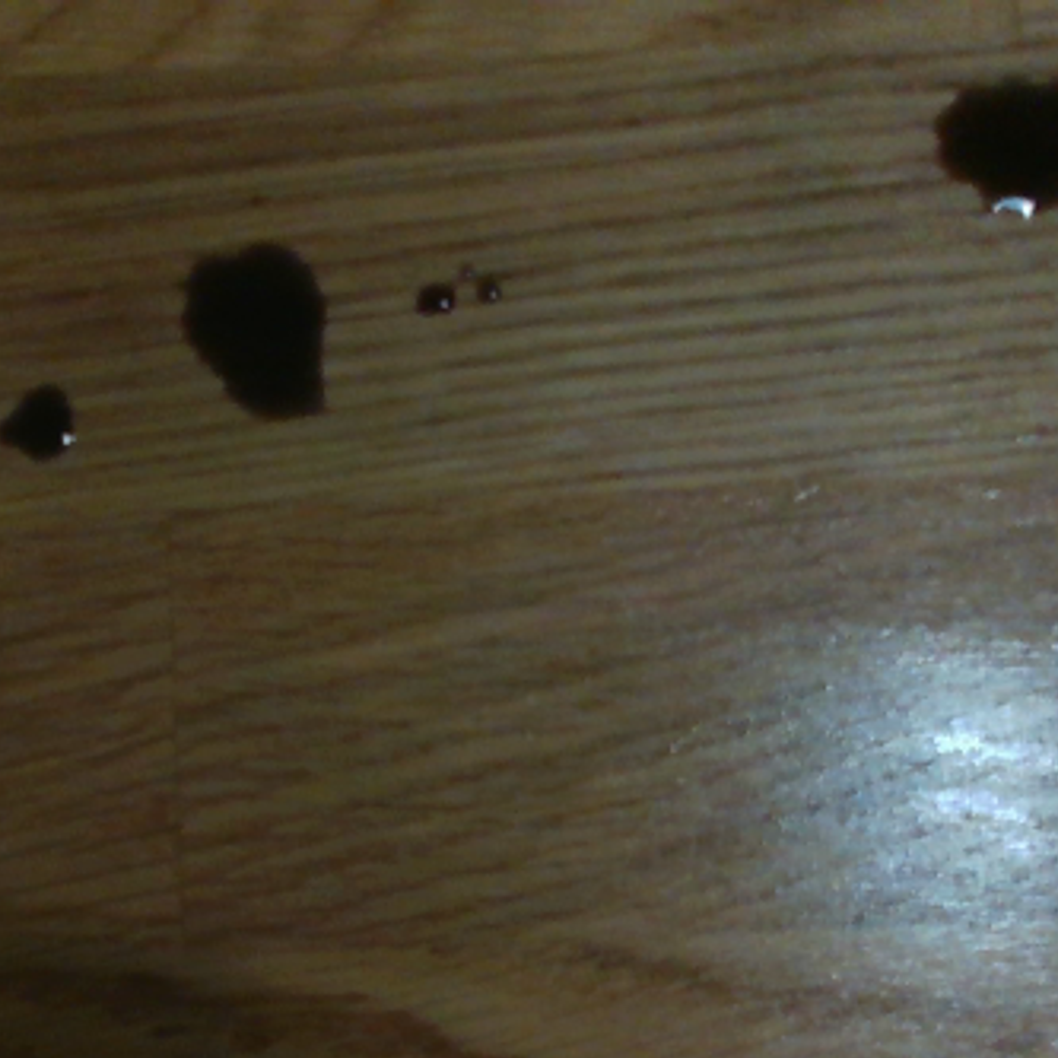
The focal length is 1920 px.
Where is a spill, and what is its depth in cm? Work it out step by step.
Position in the image: (249, 303)
Endpoints: (255, 246), (255, 414)
Apparent span = 414 - 246 = 168 px
Actual span: about 2.0 cm
Distance = focal length * actual span / apparent span = 1920 * 2.0 / 168 = 22.9 cm
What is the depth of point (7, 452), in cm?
22.5
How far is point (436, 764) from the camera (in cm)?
22.3
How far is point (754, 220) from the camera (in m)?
0.225
